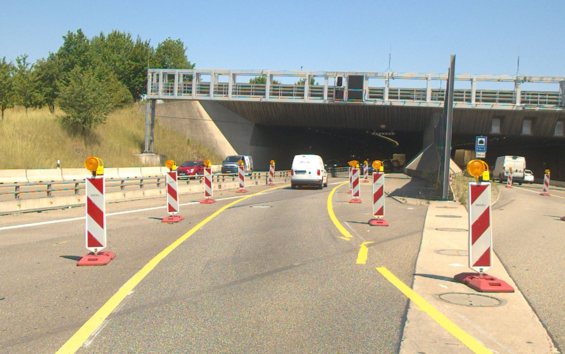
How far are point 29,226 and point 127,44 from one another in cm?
6355

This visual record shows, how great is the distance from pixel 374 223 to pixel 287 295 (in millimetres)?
8794

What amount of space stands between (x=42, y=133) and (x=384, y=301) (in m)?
48.6

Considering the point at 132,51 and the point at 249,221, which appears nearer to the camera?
the point at 249,221

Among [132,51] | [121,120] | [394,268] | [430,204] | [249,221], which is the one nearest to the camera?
[394,268]

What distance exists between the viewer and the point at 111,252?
9835 mm

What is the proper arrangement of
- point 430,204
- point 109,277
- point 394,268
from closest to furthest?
point 109,277 → point 394,268 → point 430,204

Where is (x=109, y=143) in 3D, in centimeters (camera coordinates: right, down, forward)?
(-1591, -292, 5781)

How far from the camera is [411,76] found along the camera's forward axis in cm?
5601

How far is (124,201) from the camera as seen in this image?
2354 cm

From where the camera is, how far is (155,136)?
69.1m

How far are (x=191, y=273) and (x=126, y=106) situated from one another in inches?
2605

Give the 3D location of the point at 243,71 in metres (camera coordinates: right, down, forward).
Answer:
(-3.61, -9.36, 59.13)

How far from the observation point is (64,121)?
181 ft

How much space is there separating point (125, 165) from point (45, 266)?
46.7 meters

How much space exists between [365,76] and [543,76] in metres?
14.8

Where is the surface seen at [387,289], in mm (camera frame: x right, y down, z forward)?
(1281, 1299, 7870)

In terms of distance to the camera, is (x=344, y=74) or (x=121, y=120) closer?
(x=344, y=74)

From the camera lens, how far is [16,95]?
50295 millimetres

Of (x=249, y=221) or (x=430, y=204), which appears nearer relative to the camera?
(x=249, y=221)

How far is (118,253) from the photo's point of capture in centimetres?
1044

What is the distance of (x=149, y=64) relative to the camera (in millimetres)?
75403

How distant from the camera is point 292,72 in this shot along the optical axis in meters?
58.2
